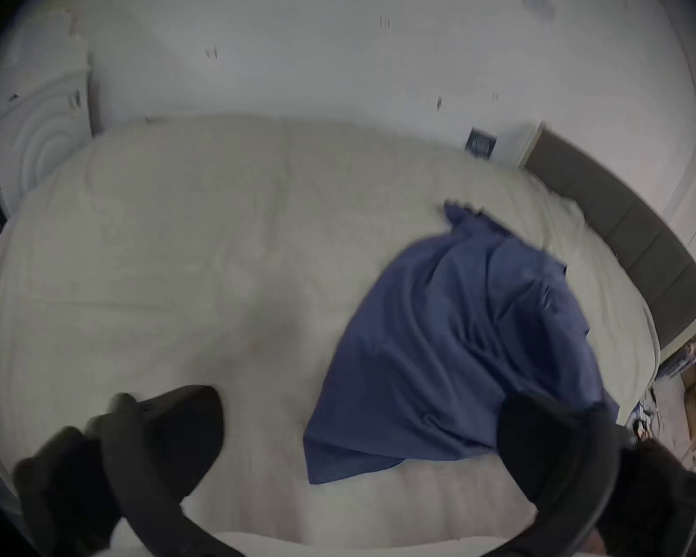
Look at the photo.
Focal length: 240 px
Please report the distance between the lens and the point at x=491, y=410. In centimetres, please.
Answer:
18.7cm.
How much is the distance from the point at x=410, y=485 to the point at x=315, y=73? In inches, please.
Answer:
44.5in.
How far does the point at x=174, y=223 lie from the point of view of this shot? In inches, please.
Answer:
10.8in.
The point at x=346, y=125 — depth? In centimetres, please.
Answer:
74.2cm.
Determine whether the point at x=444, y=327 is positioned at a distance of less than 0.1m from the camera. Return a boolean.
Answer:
False
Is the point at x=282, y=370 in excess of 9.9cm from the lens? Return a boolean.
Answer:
True
